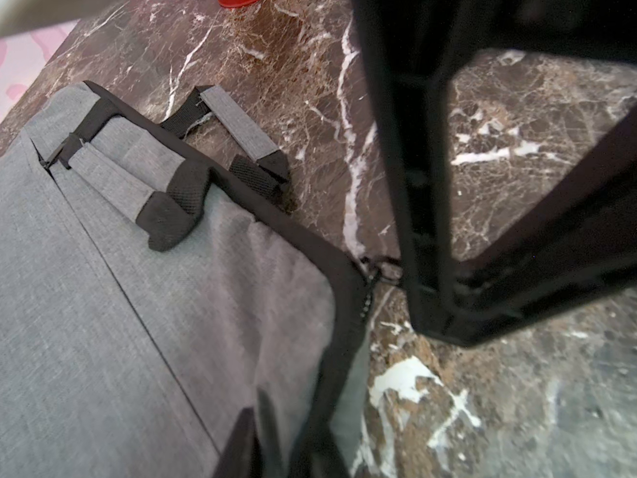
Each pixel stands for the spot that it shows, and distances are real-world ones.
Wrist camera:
how far between pixel column 0, row 458 and pixel column 524, row 78
=> Around 31.2 centimetres, point to point.
Measure the straight-line distance from pixel column 82, row 402 to pixel column 244, row 422.
=> Just about 9.3 centimetres.
What is the true 3D distance from pixel column 241, row 95 to pixel column 470, row 106?
=> Just about 16.9 centimetres.
As seen in the photo, which lies farther from the camera: pixel column 244, row 422 or pixel column 470, row 106?
=> The farther one is pixel column 470, row 106.
Which one's nearer, pixel column 524, row 78 or pixel column 241, row 95?
=> Pixel column 524, row 78 sits closer.
